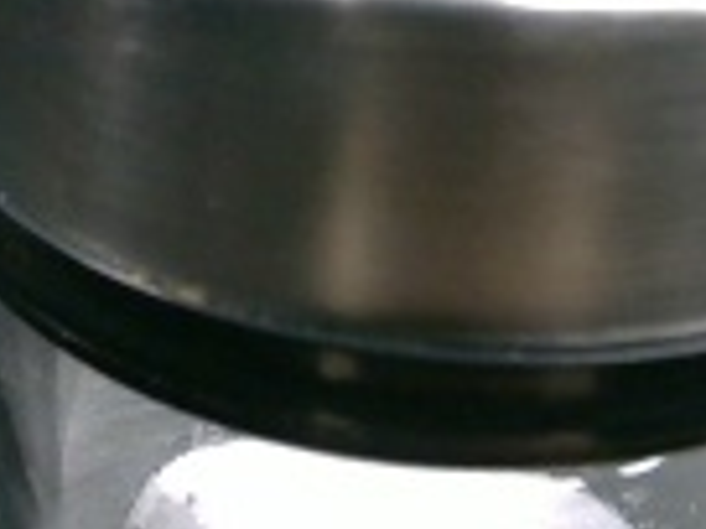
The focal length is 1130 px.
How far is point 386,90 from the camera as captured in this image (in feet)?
0.163

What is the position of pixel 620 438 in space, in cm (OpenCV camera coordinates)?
(1.3, 0.9, 6.0)

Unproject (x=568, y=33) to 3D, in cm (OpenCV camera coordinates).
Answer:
(0.9, -1.0, 4.8)

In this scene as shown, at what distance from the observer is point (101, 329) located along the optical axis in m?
0.060

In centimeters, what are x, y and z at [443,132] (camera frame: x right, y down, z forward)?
(0.4, -0.6, 5.1)

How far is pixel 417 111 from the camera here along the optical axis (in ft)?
0.164

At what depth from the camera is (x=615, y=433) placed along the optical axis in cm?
6.0

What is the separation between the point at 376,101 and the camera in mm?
50

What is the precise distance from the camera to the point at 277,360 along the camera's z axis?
5.8cm

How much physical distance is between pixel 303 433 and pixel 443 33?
2.3cm

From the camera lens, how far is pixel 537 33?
0.048 m

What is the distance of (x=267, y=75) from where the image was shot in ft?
0.164

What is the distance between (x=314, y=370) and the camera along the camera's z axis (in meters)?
0.058
